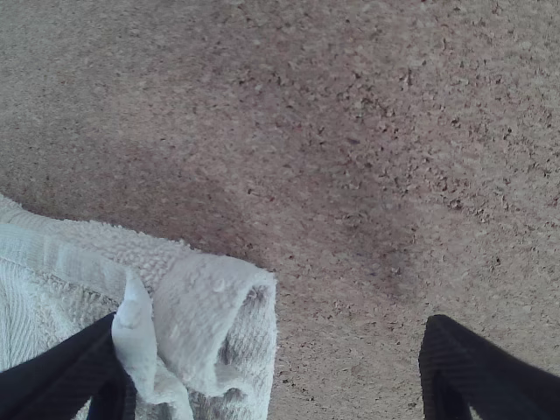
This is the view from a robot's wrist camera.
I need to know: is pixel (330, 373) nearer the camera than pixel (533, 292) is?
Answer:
No.
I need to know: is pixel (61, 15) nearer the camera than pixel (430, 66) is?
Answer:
No.
